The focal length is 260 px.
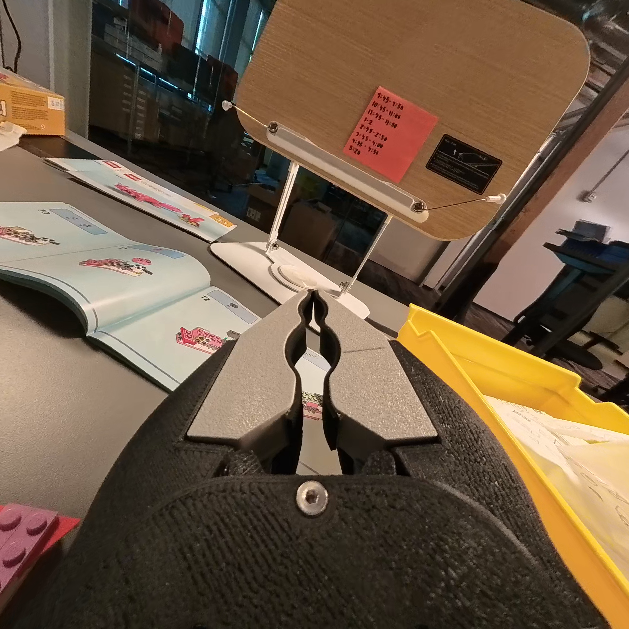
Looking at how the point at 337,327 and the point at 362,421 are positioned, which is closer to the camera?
the point at 362,421

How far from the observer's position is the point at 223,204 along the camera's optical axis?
305.2 centimetres

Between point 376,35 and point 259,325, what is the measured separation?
378 mm

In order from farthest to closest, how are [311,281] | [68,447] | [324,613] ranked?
[311,281] → [68,447] → [324,613]

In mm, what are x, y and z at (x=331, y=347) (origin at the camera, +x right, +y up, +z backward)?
(6, -13, -102)

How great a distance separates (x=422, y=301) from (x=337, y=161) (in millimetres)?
3325

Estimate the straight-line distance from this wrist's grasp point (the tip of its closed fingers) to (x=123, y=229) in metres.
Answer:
0.28

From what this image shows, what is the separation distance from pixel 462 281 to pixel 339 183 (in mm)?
2723

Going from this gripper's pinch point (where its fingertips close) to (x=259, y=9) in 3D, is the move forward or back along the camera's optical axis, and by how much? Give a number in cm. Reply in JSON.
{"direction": "forward", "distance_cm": 398.4}

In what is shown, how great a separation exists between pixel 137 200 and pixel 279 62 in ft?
0.85

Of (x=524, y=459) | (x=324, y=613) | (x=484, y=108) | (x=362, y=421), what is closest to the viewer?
(x=324, y=613)

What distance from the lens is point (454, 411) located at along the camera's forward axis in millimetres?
71

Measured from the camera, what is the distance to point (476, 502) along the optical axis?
2.07 inches

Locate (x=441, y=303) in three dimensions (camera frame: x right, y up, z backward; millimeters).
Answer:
(1358, 121, -2816)

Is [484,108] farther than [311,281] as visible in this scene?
No

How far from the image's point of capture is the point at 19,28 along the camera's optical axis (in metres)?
2.11

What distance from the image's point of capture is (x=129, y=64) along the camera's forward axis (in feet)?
8.68

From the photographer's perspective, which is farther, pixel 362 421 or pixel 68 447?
pixel 68 447

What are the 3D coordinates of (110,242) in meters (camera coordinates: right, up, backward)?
(-0.209, 0.074, -0.271)

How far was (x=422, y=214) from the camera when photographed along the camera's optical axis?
0.29 metres

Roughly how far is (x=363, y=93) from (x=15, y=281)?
36.7 centimetres

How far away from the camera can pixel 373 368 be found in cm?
8.4

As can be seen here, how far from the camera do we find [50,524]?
9.4 cm

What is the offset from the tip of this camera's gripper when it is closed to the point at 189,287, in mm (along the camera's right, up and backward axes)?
(-120, 13, -101)

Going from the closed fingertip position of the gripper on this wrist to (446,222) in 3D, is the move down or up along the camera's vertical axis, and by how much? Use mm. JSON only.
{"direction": "up", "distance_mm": 91}

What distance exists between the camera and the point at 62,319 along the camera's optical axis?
17.9cm

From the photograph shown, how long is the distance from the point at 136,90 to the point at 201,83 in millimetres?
1216
